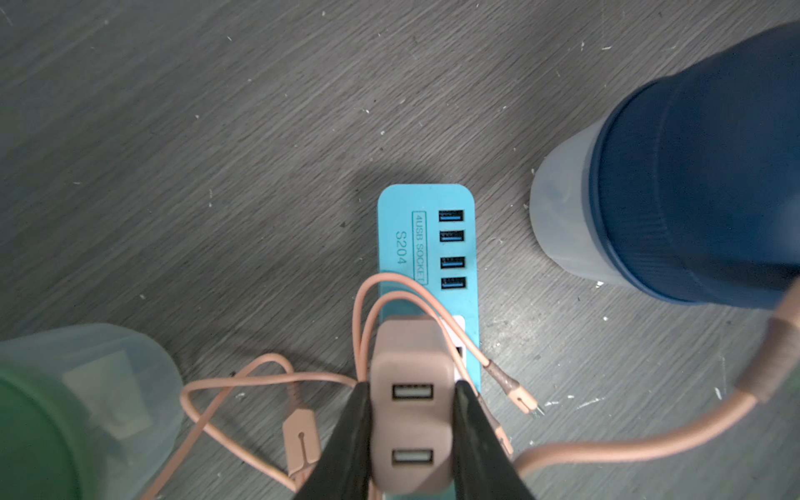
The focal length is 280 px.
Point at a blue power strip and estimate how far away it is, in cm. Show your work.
Position in the image: (426, 214)
Endpoints: (379, 267), (476, 264)
Span in pixels = √((476 − 379)² + (267 − 264)²) = 97 px
Physical span ≈ 4.4 cm
Distance from the camera = focal length × physical span / span in pixels = 280 × 4.4 / 97 = 12.7 cm
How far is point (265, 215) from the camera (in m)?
0.150
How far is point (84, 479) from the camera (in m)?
0.096
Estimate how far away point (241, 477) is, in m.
0.144
